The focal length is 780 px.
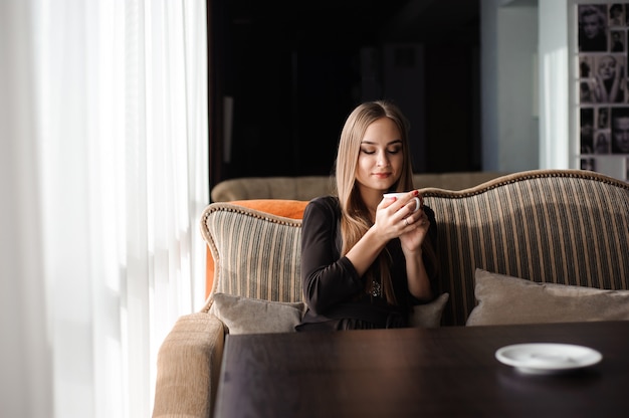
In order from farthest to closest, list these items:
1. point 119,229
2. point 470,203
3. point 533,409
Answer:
point 470,203, point 119,229, point 533,409

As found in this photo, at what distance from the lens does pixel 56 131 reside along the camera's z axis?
139 cm

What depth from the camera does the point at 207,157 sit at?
16.3 ft

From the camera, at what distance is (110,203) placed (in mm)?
1789

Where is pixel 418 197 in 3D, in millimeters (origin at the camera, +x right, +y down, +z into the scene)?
(263, -29, 1985)

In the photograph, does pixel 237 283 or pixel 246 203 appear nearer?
pixel 237 283

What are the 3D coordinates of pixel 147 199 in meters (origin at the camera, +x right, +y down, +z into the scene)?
(-0.48, -0.03, 2.26)

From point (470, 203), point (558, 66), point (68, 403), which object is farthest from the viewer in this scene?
point (558, 66)

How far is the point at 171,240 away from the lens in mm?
2959

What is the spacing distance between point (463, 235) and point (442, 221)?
72mm

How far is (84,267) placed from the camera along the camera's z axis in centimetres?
149

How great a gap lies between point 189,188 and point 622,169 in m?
3.74

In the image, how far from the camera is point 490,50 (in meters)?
7.21

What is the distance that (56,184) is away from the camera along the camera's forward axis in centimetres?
140

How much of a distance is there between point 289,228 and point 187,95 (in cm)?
153

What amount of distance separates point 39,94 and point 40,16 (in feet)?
0.44

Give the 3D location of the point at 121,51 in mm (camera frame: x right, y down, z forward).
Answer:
(-477, -388, 1938)

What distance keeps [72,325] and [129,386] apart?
1.92ft

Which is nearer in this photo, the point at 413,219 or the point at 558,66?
the point at 413,219

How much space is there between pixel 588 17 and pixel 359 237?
4.49 metres

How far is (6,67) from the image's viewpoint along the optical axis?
117cm

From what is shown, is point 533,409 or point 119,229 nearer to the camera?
point 533,409

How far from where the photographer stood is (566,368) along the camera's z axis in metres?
1.14
